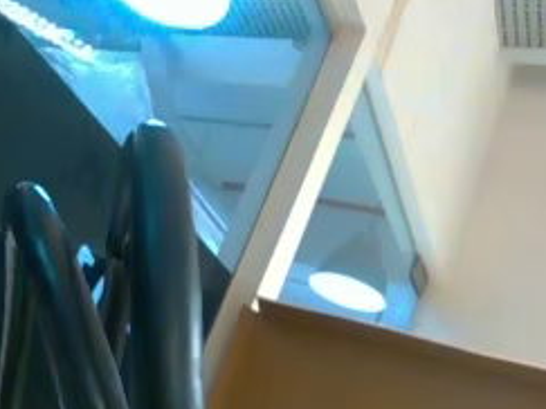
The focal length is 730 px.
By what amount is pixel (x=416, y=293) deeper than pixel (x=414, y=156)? 0.5m
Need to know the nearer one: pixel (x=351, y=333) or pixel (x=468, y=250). pixel (x=351, y=333)
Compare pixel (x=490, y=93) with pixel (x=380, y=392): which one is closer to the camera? pixel (x=380, y=392)
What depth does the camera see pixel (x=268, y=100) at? 1.2m
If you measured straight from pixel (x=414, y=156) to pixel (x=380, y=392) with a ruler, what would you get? 0.8m
